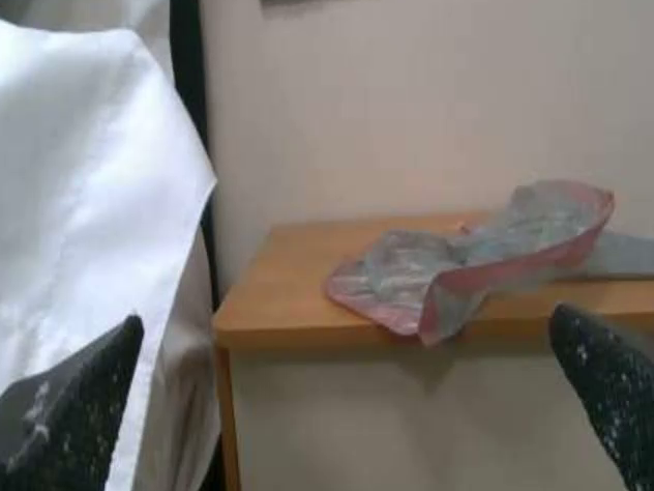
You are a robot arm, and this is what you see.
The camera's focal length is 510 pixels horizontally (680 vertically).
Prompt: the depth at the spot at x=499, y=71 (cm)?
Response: 70.5 centimetres

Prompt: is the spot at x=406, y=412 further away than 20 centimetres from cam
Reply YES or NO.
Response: YES

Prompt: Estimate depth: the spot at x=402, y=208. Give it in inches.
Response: 29.3 inches

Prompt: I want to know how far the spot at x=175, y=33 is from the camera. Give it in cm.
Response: 67.7 centimetres

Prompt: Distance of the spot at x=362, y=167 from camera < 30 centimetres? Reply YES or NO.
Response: NO

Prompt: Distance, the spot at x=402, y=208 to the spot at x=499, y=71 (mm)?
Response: 188 millimetres

